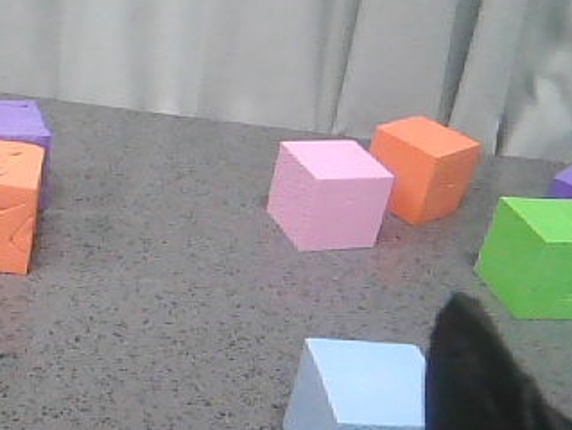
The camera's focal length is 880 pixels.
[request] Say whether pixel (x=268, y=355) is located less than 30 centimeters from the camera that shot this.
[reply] no
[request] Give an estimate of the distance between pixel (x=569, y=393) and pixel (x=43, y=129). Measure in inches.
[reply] approx. 14.6 inches
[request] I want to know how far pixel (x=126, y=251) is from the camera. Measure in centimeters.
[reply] approx. 58.5 centimeters
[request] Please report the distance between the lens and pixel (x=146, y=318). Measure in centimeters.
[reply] approx. 52.4 centimeters
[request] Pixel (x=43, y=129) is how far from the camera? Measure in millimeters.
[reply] approx. 581 millimeters
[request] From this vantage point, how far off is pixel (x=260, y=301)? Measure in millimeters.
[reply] approx. 566 millimeters
